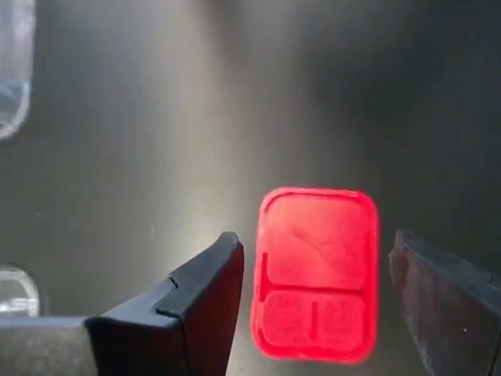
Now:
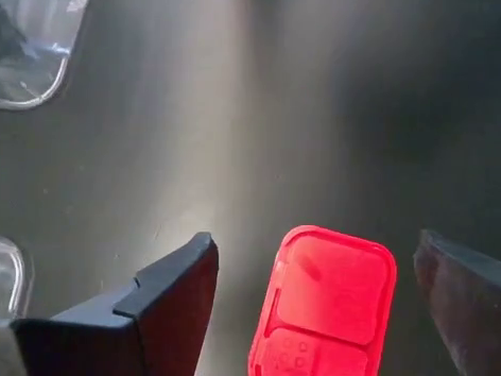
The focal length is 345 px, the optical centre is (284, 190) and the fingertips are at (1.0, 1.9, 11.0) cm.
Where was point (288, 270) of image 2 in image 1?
[271, 233]
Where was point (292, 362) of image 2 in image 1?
[291, 320]
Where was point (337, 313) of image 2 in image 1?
[326, 265]
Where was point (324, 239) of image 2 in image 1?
[301, 197]
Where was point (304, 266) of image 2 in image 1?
[286, 226]
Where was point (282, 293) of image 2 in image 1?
[269, 256]
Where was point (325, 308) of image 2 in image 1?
[313, 263]
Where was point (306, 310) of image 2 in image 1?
[296, 268]
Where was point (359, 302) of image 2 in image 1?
[346, 251]
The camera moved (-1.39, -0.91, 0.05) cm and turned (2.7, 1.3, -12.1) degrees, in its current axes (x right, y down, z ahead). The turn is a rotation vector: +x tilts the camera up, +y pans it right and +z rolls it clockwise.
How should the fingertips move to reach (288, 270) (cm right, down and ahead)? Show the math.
In image 1: (271, 233)
Lens distortion: small
With the camera's turn undone = (271, 233) rotated by (-2.7, -1.3, 12.1) degrees = (253, 245)
Parallax in x = 253 - 288 = -35 px
Pixels from centre = 253 - 284 = -31 px
Depth = (focal length * move right - pixels from centre * move ahead) / parallax = (345 * (-1.39) - (-31) * 0.05) / (-35) = (-479.55 - (-1.55)) / (-35) = -478 / (-35) = 13.7 cm
Right of the camera = (x - centre x) * depth / focal length = (288 - 284) * 13.7 / 345 = 0.2 cm
Down from the camera = (y - centre y) * depth / focal length = (270 - 190) * 13.7 / 345 = 3.2 cm
From the fingertips = (right, down, depth) - fingertips = (0.2, 3.2, 13.7) - (1.0, 1.9, 11.0) = (-0.8, 1.3, 2.7) cm
Between the fingers? no
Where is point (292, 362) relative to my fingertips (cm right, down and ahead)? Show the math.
In image 1: (291, 320)
Lens distortion: small
With the camera's turn undone = (291, 320) rotated by (-2.7, -1.3, 12.1) degrees = (254, 337)
Parallax in x = 254 - 292 = -38 px
Pixels from centre = 254 - 284 = -30 px
Depth = (focal length * move right - pixels from centre * move ahead) / parallax = (345 * (-1.39) - (-30) * 0.05) / (-38) = (-479.55 - (-1.5)) / (-38) = -478.05 / (-38) = 12.6 cm
Right of the camera = (x - centre x) * depth / focal length = (292 - 284) * 12.6 / 345 = 0.3 cm
Down from the camera = (y - centre y) * depth / focal length = (362 - 190) * 12.6 / 345 = 6.3 cm
From the fingertips = (right, down, depth) - fingertips = (0.3, 6.3, 12.6) - (1.0, 1.9, 11.0) = (-0.7, 4.4, 1.6) cm
Between the fingers? no
